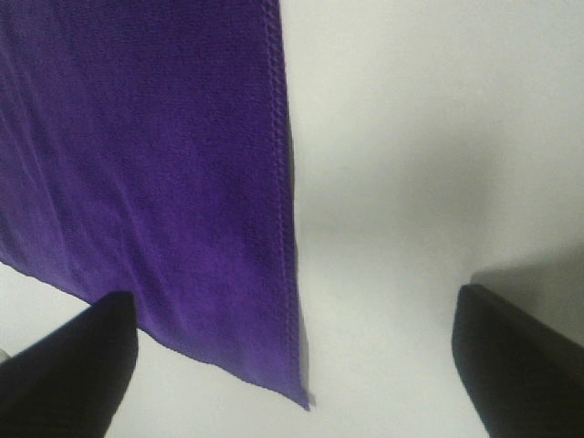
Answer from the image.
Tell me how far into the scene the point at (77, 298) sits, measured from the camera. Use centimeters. around 28 cm
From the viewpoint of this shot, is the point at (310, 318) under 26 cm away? yes
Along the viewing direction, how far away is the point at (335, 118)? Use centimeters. around 13 cm
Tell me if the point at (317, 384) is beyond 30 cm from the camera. no
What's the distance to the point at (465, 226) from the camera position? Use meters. around 0.11 m
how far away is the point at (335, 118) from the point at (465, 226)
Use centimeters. around 5 cm
